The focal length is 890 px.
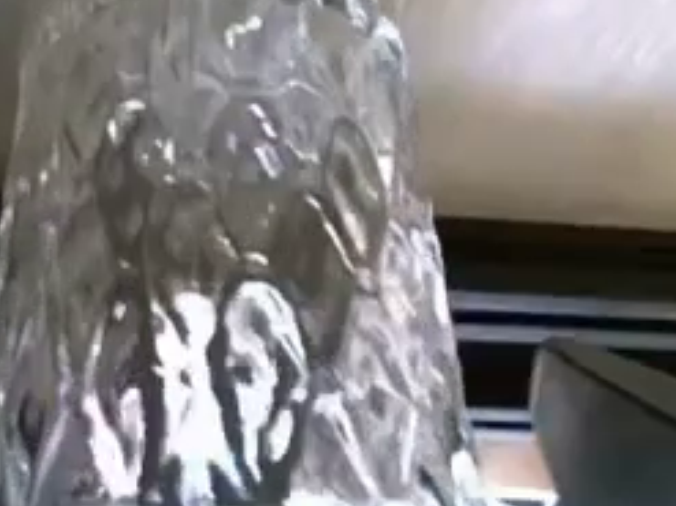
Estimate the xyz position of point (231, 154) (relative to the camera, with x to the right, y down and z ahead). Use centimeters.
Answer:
(-1.2, -1.1, 10.0)

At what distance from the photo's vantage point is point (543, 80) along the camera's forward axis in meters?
0.149

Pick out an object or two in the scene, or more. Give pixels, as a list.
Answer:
- clear vase [214, 345]

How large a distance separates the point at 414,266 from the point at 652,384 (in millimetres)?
27

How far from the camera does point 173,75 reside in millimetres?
104

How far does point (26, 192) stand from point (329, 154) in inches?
1.46

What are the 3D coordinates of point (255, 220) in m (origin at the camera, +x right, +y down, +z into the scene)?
(-0.009, -0.004, 0.097)

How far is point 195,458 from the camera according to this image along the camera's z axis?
81 mm

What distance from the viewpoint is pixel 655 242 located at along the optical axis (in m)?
0.190

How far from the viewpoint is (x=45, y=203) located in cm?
9.9

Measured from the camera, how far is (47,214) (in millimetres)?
98

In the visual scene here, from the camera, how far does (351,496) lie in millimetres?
86

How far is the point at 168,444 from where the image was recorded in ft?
0.266

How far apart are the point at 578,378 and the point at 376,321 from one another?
0.024 metres

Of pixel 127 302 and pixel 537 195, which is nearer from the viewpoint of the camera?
pixel 127 302

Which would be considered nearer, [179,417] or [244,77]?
[179,417]
